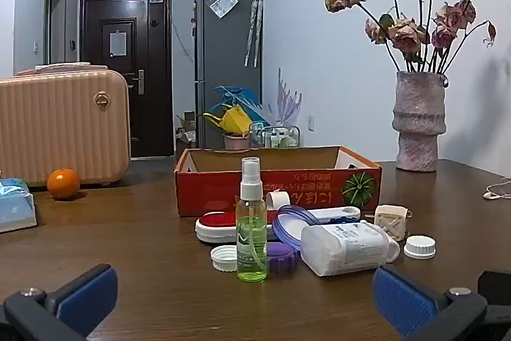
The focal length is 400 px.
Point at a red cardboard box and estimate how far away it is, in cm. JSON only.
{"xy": [278, 183], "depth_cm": 61.4}
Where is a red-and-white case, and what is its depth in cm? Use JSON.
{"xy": [214, 226], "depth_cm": 50.4}
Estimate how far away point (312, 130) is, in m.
2.29
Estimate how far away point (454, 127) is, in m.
1.06
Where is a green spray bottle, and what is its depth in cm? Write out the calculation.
Position in the image: (251, 234)
Edges: (250, 157), (251, 282)
Apparent size = √((251 − 250)² + (282 − 157)²) = 125 px
Physical size ≈ 13.0 cm
Distance = focal length × physical size / apparent size = 400 × 13.0 / 125 = 41.6 cm
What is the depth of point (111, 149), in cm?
77.7
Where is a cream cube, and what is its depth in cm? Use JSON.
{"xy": [393, 221], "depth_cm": 50.5}
